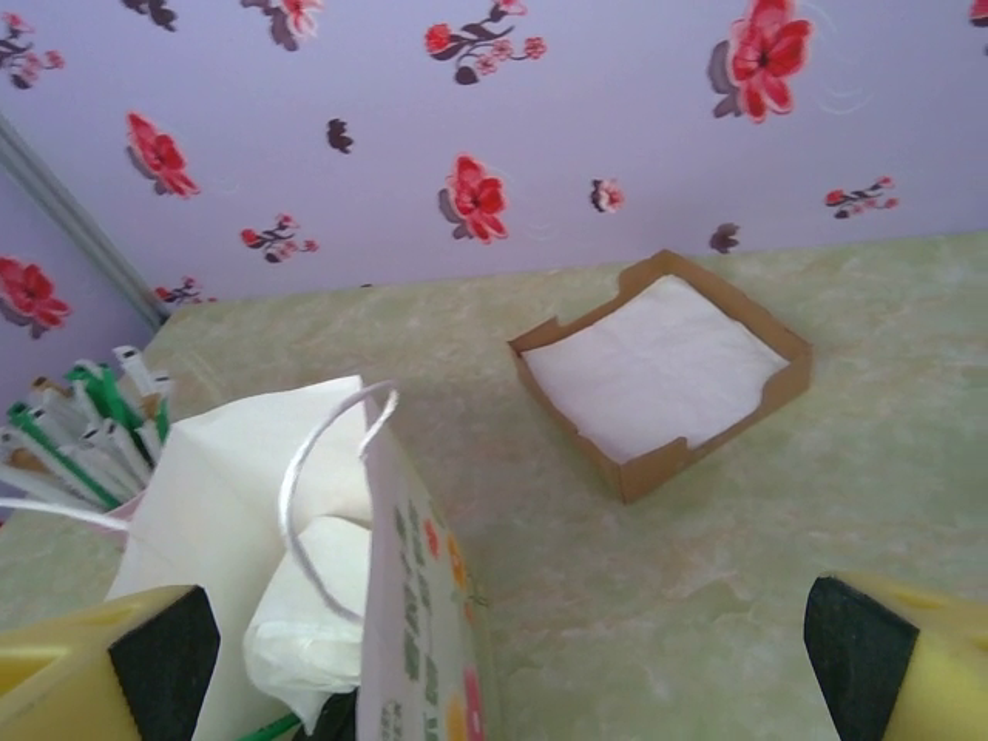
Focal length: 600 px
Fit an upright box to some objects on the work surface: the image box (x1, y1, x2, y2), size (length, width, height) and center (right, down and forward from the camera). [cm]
brown cardboard tray: [508, 250, 812, 503]; [23.4, 22.8, 5.4]; [15.0, -0.6, 58.7] cm

